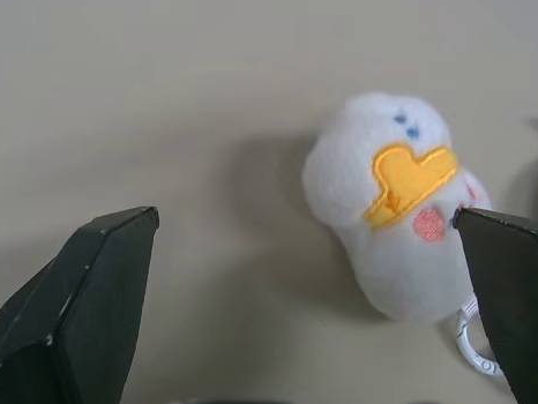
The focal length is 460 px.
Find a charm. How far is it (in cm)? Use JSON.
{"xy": [400, 207], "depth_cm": 12.8}
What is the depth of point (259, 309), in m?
0.14
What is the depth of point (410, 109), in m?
0.15
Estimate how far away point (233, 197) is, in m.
0.16
